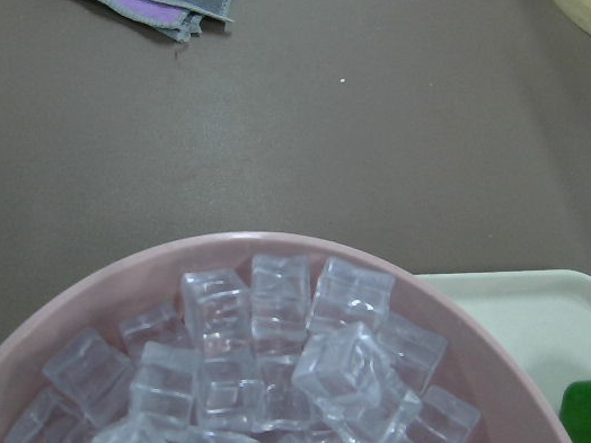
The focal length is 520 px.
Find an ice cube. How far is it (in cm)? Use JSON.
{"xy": [90, 371], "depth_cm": 17.9}
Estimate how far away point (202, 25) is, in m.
0.351
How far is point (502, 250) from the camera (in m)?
0.311
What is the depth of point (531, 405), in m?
0.170
